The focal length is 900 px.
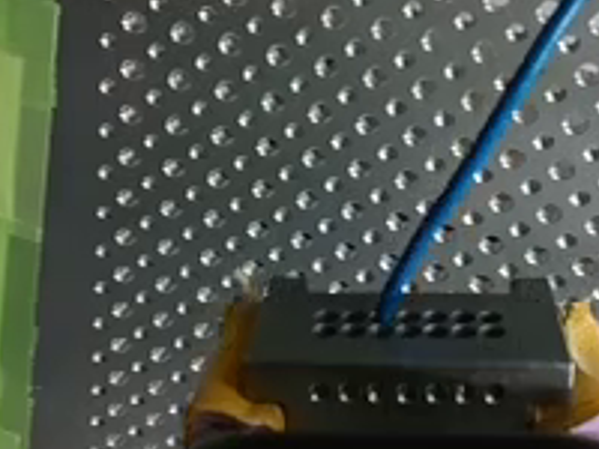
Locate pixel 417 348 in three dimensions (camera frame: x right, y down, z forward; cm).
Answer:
(1.6, 1.7, 11.9)

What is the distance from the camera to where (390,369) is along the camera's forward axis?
118 millimetres

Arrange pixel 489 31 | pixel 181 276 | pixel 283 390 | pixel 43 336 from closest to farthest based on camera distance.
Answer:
pixel 283 390, pixel 489 31, pixel 181 276, pixel 43 336

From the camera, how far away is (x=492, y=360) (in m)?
0.116

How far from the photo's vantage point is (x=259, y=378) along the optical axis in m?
0.122

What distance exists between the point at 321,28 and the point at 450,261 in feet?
0.369

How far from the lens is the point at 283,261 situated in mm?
404

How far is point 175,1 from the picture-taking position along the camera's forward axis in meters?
0.363

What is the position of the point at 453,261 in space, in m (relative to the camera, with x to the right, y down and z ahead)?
(0.066, 0.016, 0.382)

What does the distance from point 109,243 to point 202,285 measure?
4.6cm

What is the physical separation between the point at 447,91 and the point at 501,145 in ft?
0.101

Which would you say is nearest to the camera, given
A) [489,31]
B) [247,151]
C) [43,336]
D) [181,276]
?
[489,31]

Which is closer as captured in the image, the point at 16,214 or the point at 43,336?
the point at 16,214

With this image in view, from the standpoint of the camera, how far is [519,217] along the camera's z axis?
0.364 metres

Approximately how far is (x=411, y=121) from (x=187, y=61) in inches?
3.73

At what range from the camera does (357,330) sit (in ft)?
0.409

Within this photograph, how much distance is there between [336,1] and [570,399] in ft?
0.834

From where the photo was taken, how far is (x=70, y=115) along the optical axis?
398mm

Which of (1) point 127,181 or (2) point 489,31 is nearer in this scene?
(2) point 489,31

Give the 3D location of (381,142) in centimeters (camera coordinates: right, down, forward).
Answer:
(3.4, -3.4, 36.6)

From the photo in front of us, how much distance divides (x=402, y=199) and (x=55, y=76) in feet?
0.508

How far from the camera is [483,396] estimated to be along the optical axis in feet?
0.386

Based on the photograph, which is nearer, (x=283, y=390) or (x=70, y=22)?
(x=283, y=390)
